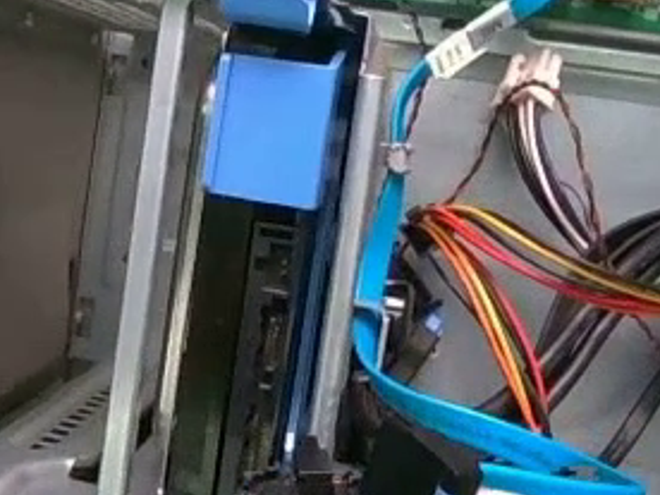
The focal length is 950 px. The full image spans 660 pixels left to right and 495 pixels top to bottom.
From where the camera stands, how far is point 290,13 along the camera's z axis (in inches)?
6.44

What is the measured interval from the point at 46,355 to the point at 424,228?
12.6 centimetres

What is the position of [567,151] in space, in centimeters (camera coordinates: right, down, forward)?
(7.6, -3.1, 31.2)

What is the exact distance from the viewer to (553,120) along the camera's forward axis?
0.312 m

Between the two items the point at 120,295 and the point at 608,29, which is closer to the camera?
the point at 608,29

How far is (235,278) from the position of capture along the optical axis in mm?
179

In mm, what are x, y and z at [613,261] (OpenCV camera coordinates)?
(77, 3, 269)

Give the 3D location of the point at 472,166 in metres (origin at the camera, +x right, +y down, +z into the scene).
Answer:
(0.047, -0.027, 0.318)

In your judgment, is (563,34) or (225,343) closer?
(225,343)

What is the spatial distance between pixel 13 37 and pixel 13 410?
0.353 feet

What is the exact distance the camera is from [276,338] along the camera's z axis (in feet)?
0.595

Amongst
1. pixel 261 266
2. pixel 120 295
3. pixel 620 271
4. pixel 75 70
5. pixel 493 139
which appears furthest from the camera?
pixel 120 295

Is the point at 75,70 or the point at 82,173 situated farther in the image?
the point at 82,173

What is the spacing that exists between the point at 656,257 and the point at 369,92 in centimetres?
12.3

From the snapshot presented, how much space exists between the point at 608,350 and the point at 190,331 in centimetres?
18.3

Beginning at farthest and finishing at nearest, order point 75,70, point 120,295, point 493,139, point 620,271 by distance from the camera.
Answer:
1. point 120,295
2. point 493,139
3. point 75,70
4. point 620,271

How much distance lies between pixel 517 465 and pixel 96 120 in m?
0.190

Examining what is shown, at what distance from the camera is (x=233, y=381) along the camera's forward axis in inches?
7.15

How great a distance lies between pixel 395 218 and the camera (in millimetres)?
253

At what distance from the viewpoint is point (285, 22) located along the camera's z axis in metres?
0.165

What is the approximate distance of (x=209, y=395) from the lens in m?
0.182

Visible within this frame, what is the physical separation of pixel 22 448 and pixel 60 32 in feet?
0.402

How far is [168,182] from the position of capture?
0.179 metres
